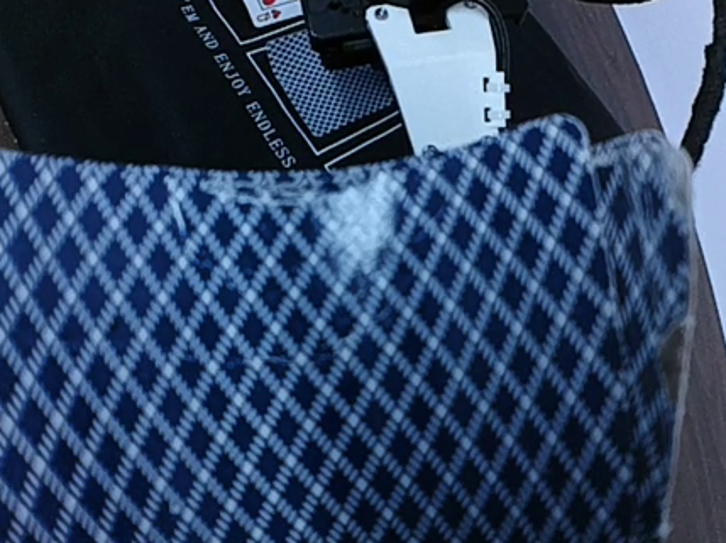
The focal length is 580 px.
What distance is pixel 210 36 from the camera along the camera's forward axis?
28.5cm

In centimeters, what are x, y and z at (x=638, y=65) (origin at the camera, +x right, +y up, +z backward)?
(27.4, 21.0, -50.5)

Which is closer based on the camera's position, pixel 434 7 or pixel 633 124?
pixel 434 7

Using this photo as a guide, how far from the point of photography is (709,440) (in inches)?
16.49

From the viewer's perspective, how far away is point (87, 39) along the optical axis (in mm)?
251

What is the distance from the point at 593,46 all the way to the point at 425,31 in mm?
315

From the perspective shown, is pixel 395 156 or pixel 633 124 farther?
pixel 633 124

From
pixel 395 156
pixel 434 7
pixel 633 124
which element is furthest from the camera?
pixel 633 124

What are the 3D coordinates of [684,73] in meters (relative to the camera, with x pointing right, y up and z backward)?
(0.312, 0.197, -0.478)

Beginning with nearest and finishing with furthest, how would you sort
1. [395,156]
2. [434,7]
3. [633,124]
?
[434,7] < [395,156] < [633,124]

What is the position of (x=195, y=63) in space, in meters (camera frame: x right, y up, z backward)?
(-0.088, 0.108, -0.277)

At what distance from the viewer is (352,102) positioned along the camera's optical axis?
1.043ft

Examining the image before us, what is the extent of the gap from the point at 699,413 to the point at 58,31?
20.81 inches

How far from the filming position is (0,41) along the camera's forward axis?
0.226 meters

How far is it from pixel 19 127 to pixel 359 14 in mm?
163

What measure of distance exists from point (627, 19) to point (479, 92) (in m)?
0.413

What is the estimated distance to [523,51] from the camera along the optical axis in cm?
39.0

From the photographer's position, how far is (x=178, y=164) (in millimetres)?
261

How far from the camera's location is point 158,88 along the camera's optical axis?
0.264 metres

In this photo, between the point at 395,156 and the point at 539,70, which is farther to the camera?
the point at 539,70

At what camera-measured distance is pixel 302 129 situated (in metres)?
0.298

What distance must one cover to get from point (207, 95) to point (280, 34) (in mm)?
63

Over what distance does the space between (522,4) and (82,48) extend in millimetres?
213
